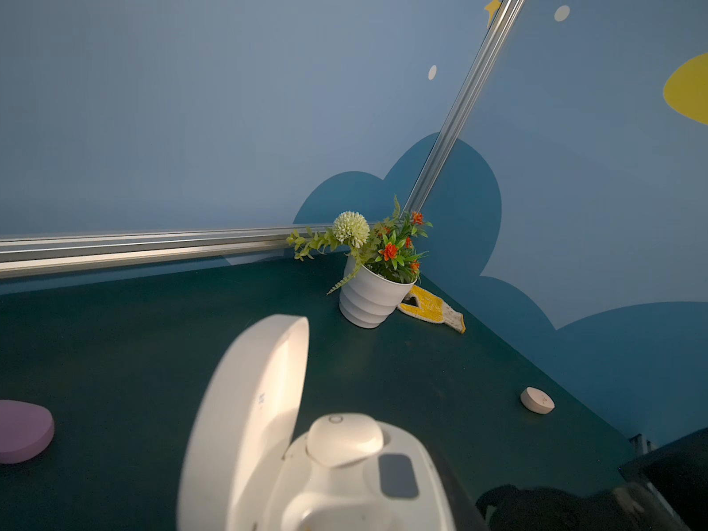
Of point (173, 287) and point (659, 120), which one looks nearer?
point (173, 287)

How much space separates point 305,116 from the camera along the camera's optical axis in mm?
509

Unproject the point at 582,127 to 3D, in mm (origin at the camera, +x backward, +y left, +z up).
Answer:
(-647, -467, 260)

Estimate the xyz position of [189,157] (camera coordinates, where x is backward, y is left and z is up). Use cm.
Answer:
(-42.1, 22.7, 13.6)

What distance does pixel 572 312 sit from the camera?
2.262ft

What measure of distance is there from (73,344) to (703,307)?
0.999m

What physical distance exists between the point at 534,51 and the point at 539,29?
3.6cm

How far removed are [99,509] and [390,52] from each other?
68.7cm

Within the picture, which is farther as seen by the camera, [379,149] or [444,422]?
[379,149]

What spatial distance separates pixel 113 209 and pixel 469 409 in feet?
1.954

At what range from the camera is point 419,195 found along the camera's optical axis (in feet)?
2.849

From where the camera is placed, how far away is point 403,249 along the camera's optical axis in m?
0.523

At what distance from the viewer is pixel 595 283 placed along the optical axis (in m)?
0.660

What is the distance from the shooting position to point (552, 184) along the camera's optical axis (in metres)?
0.689

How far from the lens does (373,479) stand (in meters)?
0.073

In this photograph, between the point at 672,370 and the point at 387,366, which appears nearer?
the point at 387,366

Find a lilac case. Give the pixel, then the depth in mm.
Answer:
[2, 430], 222 mm

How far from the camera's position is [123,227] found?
1.331 feet
